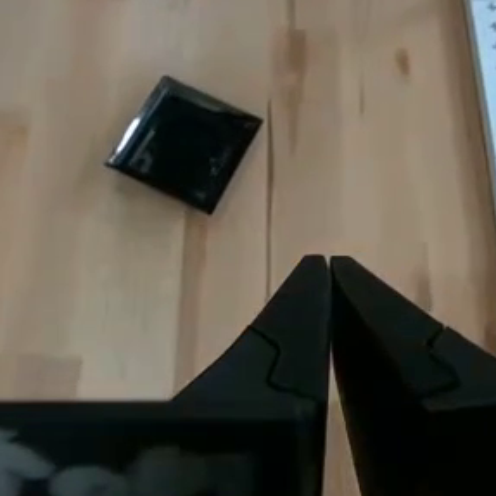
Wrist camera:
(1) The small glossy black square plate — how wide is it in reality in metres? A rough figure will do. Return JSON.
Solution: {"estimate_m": 0.06}
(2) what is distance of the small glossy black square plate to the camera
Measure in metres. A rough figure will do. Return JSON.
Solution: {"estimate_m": 0.30}
